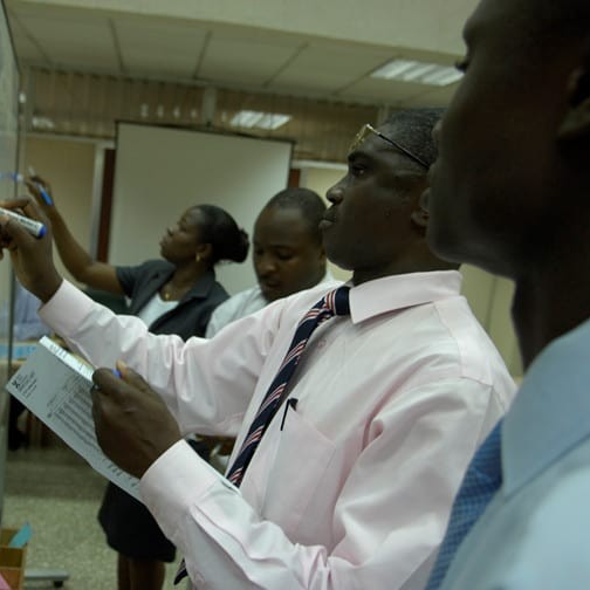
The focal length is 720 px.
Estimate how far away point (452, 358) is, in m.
0.835
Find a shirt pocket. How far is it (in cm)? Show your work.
Position in the image: (297, 477)
Edges: (296, 542), (299, 405)
Apparent size = √((299 − 296)² + (542 − 405)²) = 137 px
Real size ≈ 17.0 cm
Distance = focal length × real size ÷ apparent size = 720 × 17.0 ÷ 137 = 89.3 cm
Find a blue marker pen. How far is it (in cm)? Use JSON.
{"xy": [13, 217], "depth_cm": 118.9}
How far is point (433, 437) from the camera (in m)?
0.781
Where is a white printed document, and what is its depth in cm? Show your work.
Position in the image: (66, 405)
Edges: (32, 354), (138, 500)
Apparent size = √((138 − 32)² + (500 − 354)²) = 180 px
Real size ≈ 25.6 cm
Distance = focal length × real size ÷ apparent size = 720 × 25.6 ÷ 180 = 102.4 cm
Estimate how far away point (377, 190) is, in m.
0.986
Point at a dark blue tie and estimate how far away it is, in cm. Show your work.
Position in the image: (280, 384)
Edges: (175, 581), (343, 286)
Apparent size = √((343 − 175)² + (581 − 286)²) = 339 px
Real size ≈ 47.6 cm
Distance = focal length × real size ÷ apparent size = 720 × 47.6 ÷ 339 = 101.1 cm
